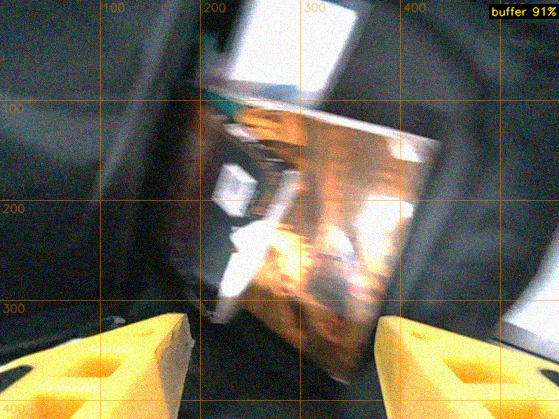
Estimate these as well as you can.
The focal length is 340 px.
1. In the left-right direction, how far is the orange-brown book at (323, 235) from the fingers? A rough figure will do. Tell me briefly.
Estimate: 25 millimetres right.
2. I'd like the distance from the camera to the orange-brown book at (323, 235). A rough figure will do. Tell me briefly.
It's about 210 millimetres away.
